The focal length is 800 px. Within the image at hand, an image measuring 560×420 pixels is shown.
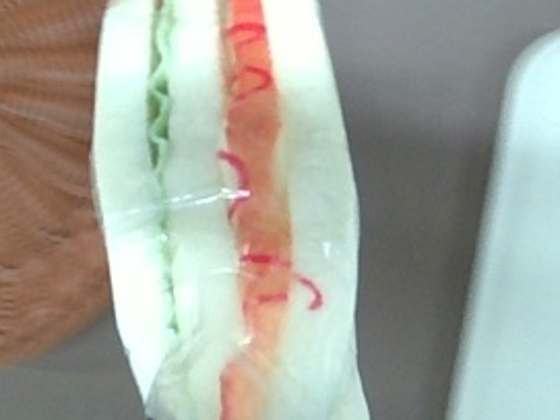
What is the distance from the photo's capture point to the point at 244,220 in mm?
147

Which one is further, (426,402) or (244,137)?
(426,402)

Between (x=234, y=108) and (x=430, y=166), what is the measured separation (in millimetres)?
267

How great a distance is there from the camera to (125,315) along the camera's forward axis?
0.149 meters

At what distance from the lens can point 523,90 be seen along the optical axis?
392 mm

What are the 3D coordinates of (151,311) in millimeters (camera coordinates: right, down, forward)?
(-23, 18, 146)

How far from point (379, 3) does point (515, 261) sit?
0.152 m

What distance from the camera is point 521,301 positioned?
42.4 centimetres

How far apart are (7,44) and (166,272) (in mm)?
293

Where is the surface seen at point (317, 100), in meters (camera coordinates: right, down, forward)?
(0.007, -0.022, 0.158)

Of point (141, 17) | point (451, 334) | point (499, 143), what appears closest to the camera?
point (141, 17)

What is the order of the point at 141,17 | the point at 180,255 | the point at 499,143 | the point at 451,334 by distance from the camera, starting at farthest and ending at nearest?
the point at 451,334
the point at 499,143
the point at 141,17
the point at 180,255

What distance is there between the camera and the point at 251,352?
0.136 metres

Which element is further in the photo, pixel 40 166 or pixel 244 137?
pixel 40 166

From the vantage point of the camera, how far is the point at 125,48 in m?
0.174

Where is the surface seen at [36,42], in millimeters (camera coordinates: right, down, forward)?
(-122, -84, 398)

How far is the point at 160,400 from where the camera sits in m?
0.138

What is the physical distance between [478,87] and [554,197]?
0.227ft

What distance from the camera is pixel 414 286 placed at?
1.411ft

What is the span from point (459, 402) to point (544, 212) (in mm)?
115

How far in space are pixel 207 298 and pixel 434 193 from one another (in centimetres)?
28.9

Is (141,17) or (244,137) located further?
(141,17)

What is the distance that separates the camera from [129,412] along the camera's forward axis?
46.6 cm
